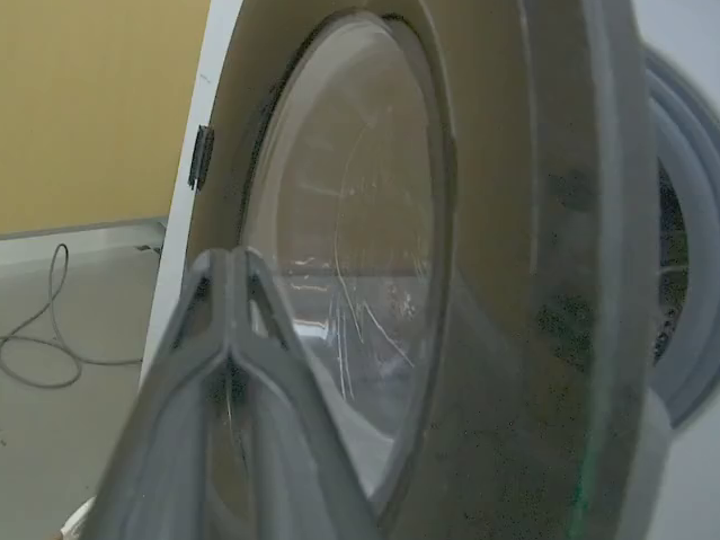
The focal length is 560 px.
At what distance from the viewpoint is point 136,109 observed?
1.098m

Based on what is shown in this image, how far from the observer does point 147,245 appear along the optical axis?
1319 mm

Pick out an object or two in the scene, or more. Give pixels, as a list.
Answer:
- door (516, 174)

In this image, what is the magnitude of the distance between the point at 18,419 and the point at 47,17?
69.0 centimetres

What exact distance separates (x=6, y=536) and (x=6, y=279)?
0.634 metres

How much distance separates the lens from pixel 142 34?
3.357ft

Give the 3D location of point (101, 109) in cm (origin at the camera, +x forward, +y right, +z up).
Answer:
(103.2, -51.8, 32.7)

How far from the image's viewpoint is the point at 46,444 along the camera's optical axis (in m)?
0.740

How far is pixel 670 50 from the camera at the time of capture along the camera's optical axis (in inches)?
13.50

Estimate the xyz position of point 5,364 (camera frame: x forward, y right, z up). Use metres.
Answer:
(0.845, -0.598, -0.167)

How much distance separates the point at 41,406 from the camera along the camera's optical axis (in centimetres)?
79.6

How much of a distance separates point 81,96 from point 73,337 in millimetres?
474

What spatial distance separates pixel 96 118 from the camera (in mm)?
1033

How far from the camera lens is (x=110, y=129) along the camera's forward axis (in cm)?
107.0
